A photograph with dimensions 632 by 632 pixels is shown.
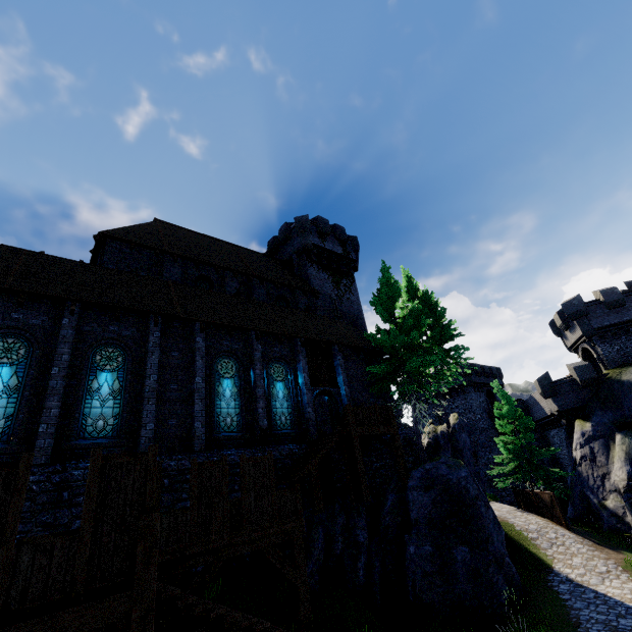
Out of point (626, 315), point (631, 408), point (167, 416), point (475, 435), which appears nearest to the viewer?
point (167, 416)

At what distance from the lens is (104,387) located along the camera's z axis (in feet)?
41.5

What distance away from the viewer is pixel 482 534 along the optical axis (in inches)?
582

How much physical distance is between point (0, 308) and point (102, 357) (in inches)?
142

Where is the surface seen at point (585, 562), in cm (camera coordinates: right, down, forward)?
(1390, 1266, 1674)

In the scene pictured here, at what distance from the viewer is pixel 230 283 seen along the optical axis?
22.2m

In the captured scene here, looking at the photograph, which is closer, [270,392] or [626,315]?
[270,392]

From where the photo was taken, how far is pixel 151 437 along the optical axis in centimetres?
1242

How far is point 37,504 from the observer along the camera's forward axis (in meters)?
9.70

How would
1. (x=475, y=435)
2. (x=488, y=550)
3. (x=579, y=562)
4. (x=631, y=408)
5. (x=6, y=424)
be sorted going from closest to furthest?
(x=6, y=424) → (x=488, y=550) → (x=579, y=562) → (x=631, y=408) → (x=475, y=435)

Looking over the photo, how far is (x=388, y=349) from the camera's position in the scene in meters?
20.3

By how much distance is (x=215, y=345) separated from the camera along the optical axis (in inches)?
641

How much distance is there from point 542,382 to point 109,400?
34.3 metres

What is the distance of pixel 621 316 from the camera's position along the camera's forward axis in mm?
28325

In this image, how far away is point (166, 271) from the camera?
64.4 feet

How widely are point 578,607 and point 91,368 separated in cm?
2182

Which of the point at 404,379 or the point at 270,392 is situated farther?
the point at 404,379

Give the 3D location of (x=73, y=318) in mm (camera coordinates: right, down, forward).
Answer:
(-9290, 78, 12585)

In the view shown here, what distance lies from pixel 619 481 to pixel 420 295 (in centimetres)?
1848

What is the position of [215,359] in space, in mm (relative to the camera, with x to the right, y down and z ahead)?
(-4891, 2088, 15942)

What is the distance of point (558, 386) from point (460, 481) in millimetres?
21208

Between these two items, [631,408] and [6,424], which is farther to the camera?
[631,408]

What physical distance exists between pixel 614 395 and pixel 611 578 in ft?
51.1
